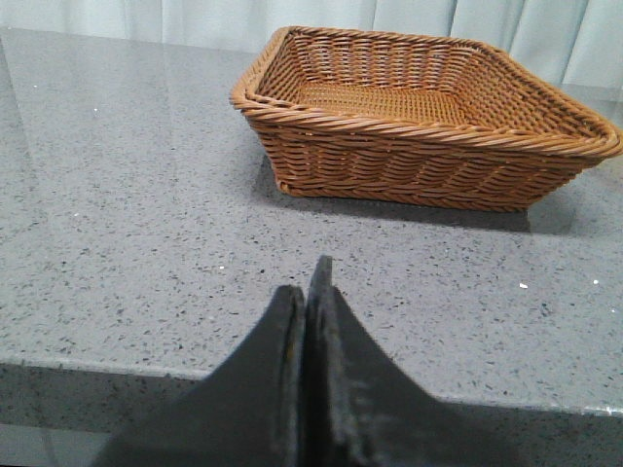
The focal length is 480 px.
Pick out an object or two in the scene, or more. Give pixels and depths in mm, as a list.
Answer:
- brown basket (429, 145): 270 mm

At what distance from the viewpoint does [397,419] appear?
0.192 feet

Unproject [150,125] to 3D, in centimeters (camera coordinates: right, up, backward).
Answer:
(-14.1, 7.5, -41.6)

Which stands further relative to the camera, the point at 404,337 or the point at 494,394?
the point at 404,337

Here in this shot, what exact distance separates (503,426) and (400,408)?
0.152 m

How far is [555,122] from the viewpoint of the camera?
1.159ft

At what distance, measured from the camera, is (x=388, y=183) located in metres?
0.305

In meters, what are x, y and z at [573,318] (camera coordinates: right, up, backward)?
(0.127, -0.052, -0.234)

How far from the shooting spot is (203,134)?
408mm

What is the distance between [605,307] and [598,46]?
0.636 metres

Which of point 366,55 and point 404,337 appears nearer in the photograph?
point 404,337

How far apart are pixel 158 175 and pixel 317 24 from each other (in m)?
0.496

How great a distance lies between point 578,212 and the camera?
339 mm

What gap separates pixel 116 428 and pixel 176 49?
621mm

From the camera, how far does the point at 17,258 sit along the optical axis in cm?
23.8

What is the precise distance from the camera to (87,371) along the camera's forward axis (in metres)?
0.183

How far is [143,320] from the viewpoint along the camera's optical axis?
20.8cm

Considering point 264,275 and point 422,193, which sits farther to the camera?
point 422,193
